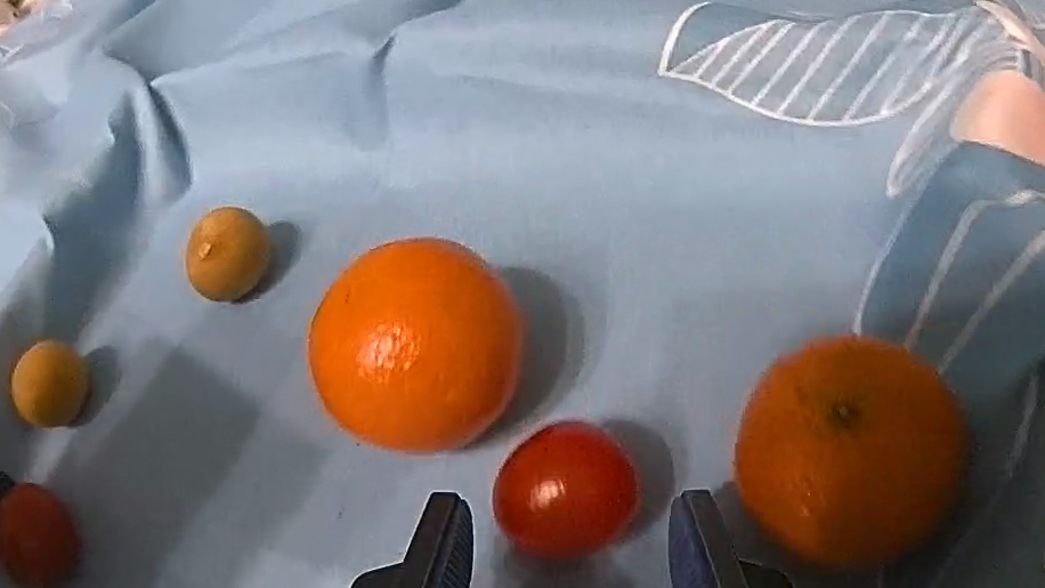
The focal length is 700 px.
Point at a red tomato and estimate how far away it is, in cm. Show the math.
Pixel: (564, 498)
Edges: (510, 539), (621, 447)
Apparent span = sqrt((621 - 510)^2 + (539 - 447)^2) = 144 px
Physical span ≈ 2.7 cm
Depth = focal length * physical span / apparent span = 700 * 2.7 / 144 = 13.1 cm
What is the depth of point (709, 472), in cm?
13.8
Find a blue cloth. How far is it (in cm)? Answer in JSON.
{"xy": [760, 45], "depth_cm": 16.6}
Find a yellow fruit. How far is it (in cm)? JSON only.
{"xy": [50, 379], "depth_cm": 16.6}
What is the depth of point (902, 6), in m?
0.16
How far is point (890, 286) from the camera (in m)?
0.15
